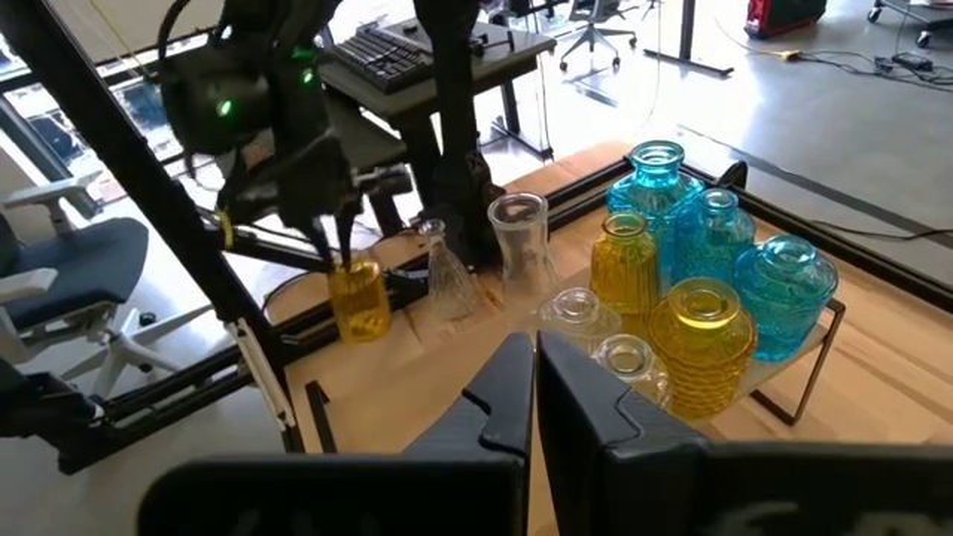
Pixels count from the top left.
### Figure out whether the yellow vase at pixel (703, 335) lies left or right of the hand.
right

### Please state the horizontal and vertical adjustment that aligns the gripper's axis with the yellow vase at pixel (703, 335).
5 in right, then 4 in down

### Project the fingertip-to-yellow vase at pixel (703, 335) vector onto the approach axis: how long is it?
7 in

